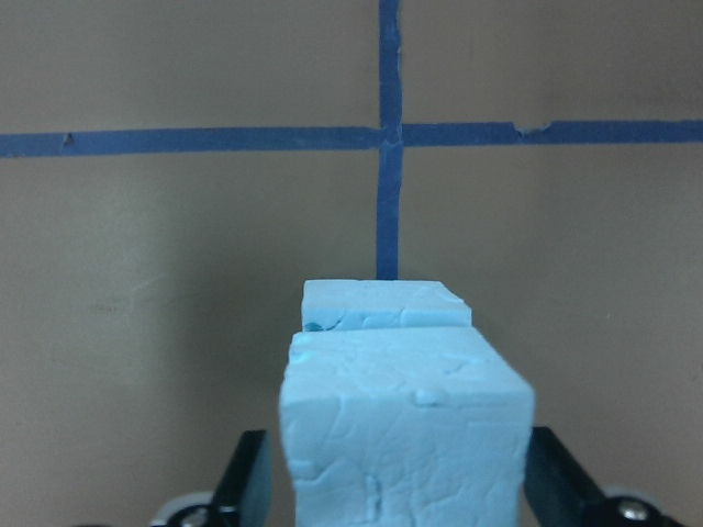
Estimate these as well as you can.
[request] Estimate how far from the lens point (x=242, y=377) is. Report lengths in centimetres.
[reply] It's 23.6 cm away.
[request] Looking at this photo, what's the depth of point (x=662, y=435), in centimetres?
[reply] Close to 24.8 cm.
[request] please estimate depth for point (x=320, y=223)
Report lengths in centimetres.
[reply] Roughly 22.7 cm.
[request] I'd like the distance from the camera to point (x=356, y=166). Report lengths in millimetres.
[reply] Around 224 mm.
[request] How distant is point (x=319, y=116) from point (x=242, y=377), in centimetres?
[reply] 12.3 cm
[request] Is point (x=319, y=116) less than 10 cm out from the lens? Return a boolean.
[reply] false
